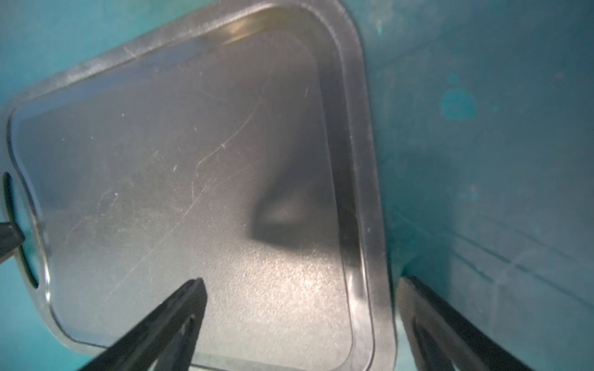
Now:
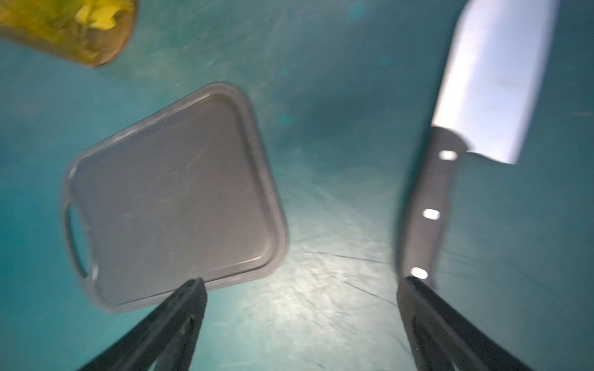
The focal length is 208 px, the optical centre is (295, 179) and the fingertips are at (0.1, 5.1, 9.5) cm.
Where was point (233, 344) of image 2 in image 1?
out of view
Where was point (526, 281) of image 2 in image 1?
out of view
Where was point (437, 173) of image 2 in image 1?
out of view
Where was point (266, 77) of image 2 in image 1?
out of view
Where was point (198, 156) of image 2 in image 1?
[220, 146]
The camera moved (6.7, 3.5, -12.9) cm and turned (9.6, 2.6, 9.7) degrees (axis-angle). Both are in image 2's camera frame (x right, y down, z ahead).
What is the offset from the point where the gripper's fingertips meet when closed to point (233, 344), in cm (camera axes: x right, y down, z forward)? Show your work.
Same point in image 1: out of view, so can't triangulate
Depth by eye ~ 23.5 cm
Right of the camera ~ -7.0 cm
Down from the camera ~ 17.5 cm
Offset = (right, down, depth) - fingertips = (-7.0, 17.5, 23.5) - (0.1, 5.1, 9.5) = (-7.1, 12.4, 14.0) cm
Would closing now pinch that exact spot? no
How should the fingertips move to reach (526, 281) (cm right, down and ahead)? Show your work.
Same point in image 1: out of view, so can't triangulate
Depth by eye ~ 17.2 cm
Right of the camera ~ 19.1 cm
Down from the camera ~ 7.9 cm
Offset = (right, down, depth) - fingertips = (19.1, 7.9, 17.2) - (0.1, 5.1, 9.5) = (19.0, 2.8, 7.7) cm
Would closing now pinch that exact spot? no
